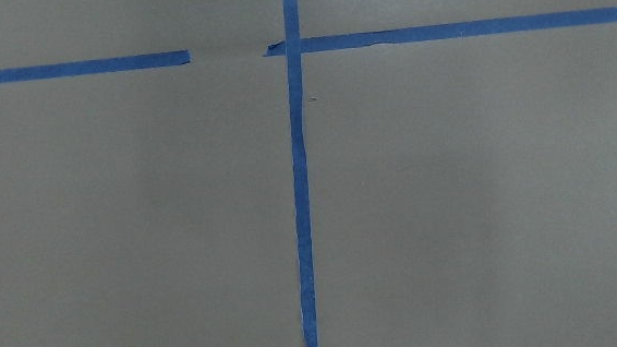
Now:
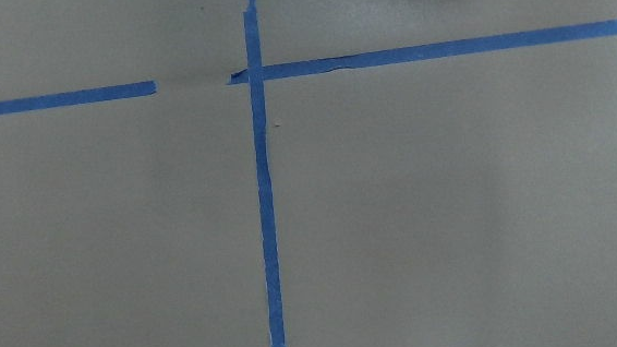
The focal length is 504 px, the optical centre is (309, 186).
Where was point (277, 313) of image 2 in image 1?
[308, 290]
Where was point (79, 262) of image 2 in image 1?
[105, 233]
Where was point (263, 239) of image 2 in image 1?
[296, 214]
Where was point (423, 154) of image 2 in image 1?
[462, 132]
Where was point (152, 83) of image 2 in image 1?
[186, 52]
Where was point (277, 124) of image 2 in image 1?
[314, 98]
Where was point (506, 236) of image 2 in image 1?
[545, 217]
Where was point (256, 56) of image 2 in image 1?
[294, 28]
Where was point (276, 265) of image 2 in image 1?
[308, 241]
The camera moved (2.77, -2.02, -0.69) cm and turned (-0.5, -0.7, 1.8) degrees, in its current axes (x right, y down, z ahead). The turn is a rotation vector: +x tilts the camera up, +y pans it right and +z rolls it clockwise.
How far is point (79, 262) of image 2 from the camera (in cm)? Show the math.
Match in image 1: (105, 233)
Lens distortion: small
With the camera's turn undone = (105, 233) rotated by (0.5, 0.7, -1.8) degrees = (114, 235)
Parallax in x = 114 - 79 = 35 px
Pixels from centre = 114 - 309 = -195 px
Depth = (focal length * move right - pixels from centre * move ahead) / parallax = (504 * 2.77 - (-195) * (-0.69)) / 35 = (1396.08 - 134.55) / 35 = 1261.53 / 35 = 36.0 cm
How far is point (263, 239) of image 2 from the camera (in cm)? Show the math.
Match in image 1: (296, 214)
Lens distortion: small
With the camera's turn undone = (296, 214) rotated by (0.5, 0.7, -1.8) degrees = (303, 210)
Parallax in x = 303 - 263 = 40 px
Pixels from centre = 303 - 309 = -6 px
Depth = (focal length * move right - pixels from centre * move ahead) / parallax = (504 * 2.77 - (-6) * (-0.69)) / 40 = (1396.08 - 4.14) / 40 = 1391.94 / 40 = 34.8 cm
